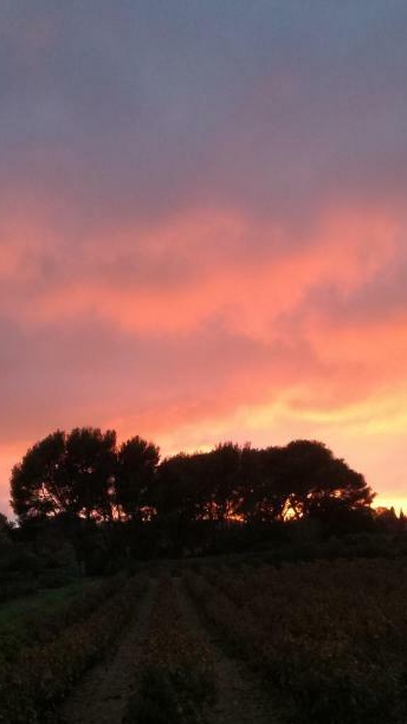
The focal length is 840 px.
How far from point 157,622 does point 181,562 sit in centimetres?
4894

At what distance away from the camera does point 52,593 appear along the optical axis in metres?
54.6

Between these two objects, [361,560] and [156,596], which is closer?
[156,596]

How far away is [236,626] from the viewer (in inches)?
783

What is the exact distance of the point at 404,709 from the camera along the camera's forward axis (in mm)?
9356

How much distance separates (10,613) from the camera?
40130mm

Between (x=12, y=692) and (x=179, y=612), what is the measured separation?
68.7 feet

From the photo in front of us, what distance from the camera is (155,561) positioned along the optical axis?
75531 mm

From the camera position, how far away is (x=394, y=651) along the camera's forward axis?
13330 mm

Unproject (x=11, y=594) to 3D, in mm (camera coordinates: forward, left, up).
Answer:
(53537, 12365, -15032)

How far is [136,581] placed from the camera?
52661 mm

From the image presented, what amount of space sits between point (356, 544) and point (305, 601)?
42.1 meters

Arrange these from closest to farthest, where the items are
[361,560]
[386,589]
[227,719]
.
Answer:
[227,719] → [386,589] → [361,560]

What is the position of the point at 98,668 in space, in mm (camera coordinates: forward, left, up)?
(18141, 2307, -6776)

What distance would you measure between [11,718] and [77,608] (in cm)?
2240

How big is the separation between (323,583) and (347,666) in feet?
81.4

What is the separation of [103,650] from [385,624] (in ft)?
25.6

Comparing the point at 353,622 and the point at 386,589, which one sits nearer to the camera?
the point at 353,622

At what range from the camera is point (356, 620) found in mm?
16220

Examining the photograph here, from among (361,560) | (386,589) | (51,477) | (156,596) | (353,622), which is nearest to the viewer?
(353,622)

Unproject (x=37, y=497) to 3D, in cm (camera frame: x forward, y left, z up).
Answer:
(7833, 1552, -1280)

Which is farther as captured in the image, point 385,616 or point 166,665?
point 385,616

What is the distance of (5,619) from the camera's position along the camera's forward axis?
3557 cm
